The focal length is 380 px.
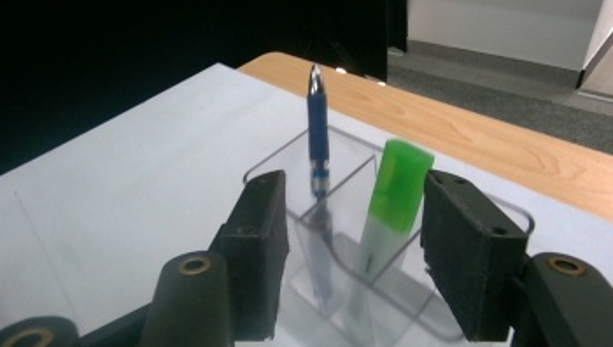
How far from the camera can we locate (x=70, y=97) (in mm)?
1051

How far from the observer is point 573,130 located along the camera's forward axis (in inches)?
49.43

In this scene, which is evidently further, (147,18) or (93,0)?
(147,18)

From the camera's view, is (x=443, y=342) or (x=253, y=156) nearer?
(x=443, y=342)

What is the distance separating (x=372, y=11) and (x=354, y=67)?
233 millimetres

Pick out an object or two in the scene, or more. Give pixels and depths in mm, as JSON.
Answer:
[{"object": "holder", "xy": [407, 321], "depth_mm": 146}, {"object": "marker", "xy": [401, 184], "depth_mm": 178}]

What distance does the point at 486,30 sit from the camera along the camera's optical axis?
1.529m

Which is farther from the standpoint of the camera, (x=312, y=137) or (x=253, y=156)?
(x=253, y=156)

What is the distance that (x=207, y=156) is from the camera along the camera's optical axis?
1.314 ft

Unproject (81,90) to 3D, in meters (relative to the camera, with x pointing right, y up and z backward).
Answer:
(-0.613, 0.227, -1.062)

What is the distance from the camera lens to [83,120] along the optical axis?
1095 millimetres

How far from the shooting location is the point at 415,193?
0.178 meters

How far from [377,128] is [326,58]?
119.4 centimetres

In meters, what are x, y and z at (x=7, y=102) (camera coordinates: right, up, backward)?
(-0.735, 0.175, -0.966)

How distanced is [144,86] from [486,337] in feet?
4.105

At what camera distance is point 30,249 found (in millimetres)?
344

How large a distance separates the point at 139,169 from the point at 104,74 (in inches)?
32.50

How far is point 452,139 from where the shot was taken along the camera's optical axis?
38.1cm
